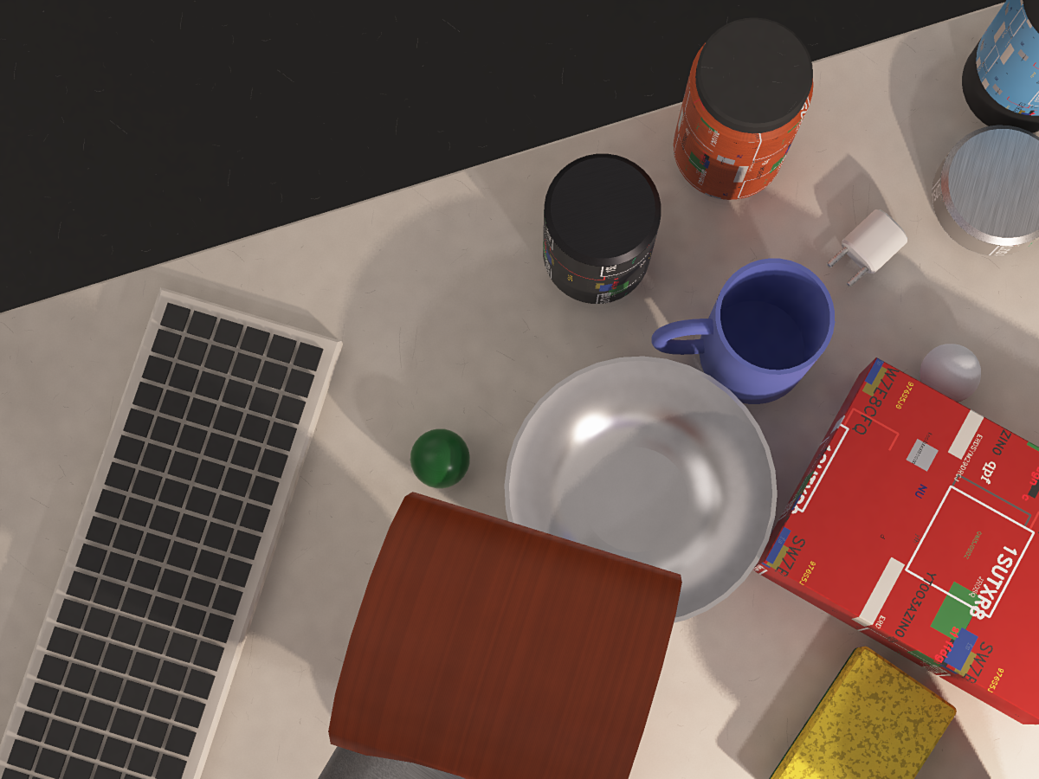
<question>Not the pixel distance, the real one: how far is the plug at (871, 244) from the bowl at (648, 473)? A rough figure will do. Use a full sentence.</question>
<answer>The distance from the plug at (871, 244) to the bowl at (648, 473) is 22 centimetres.</answer>
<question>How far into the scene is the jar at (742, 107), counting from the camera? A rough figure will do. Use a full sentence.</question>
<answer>Relative to the camera, the jar at (742, 107) sits at a depth of 104 centimetres.</answer>
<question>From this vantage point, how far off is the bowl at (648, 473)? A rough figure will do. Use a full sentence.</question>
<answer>Seen from the camera, the bowl at (648, 473) lies at a depth of 115 centimetres.</answer>
